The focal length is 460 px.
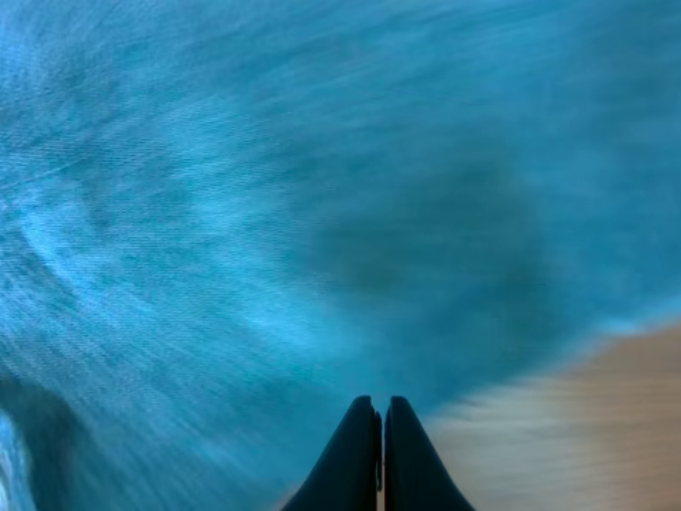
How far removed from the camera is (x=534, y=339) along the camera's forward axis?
0.22 m

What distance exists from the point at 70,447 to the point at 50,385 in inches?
1.00

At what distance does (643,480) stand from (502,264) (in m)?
0.23

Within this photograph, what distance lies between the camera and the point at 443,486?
0.195ft

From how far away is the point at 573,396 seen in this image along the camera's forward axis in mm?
248

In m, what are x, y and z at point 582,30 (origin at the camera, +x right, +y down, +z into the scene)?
(0.100, -0.094, 0.181)

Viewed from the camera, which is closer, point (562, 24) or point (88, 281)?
point (88, 281)

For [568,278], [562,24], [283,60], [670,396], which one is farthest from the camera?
[670,396]

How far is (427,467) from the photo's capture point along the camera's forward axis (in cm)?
6.4

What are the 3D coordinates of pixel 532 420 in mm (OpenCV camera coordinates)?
(105, 91, 242)

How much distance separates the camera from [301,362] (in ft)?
0.62

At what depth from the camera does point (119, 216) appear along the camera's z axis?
0.15m

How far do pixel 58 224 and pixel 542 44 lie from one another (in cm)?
18.6

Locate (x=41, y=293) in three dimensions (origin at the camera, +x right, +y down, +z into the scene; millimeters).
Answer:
(-92, 12, 152)

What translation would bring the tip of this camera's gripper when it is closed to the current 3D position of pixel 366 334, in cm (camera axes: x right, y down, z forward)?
(0.3, -0.1, 9.8)

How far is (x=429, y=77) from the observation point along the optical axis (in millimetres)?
170

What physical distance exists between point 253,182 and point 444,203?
0.245ft

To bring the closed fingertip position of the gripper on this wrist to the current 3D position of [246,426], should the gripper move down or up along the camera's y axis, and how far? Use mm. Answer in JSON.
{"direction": "down", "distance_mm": 34}

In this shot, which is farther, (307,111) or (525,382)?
(525,382)

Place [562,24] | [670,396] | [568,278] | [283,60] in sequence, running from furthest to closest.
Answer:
[670,396] > [568,278] > [562,24] > [283,60]

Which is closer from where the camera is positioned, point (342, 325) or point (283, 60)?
point (283, 60)

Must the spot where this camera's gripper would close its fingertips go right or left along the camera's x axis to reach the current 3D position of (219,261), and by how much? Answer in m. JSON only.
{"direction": "left", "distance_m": 0.050}

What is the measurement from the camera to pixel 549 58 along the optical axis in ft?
0.59

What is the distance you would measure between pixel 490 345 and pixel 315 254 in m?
0.10

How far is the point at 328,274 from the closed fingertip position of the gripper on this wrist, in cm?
9.1

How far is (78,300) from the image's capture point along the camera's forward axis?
0.15 meters

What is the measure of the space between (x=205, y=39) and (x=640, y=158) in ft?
0.63
